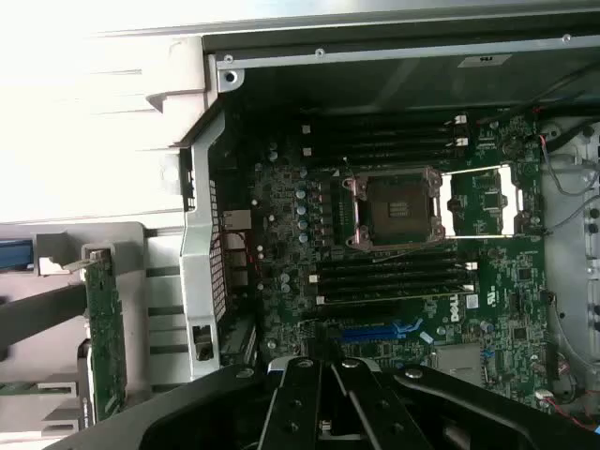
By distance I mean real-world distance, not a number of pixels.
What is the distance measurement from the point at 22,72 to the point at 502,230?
0.479 meters

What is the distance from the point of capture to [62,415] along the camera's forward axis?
0.352m

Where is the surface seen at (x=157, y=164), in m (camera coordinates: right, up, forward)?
(-0.142, 0.065, 0.367)

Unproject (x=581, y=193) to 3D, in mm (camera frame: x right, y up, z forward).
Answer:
(279, 35, 360)

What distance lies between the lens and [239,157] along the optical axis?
0.348 metres

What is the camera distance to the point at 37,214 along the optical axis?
0.369 metres

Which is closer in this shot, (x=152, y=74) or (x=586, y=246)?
(x=152, y=74)

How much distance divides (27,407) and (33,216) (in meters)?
0.192

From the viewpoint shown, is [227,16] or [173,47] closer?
[173,47]

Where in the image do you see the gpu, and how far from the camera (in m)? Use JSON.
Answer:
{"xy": [106, 342], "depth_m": 0.314}

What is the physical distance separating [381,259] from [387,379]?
251 mm

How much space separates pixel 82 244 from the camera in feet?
1.197

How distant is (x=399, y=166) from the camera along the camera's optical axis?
351 mm

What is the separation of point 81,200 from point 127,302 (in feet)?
0.370

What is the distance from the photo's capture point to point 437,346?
357mm

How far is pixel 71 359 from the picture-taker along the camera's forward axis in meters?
0.366

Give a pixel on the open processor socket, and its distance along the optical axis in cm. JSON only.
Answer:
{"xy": [394, 207], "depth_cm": 35.0}

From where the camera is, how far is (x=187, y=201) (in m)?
0.218

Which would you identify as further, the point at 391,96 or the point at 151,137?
the point at 151,137
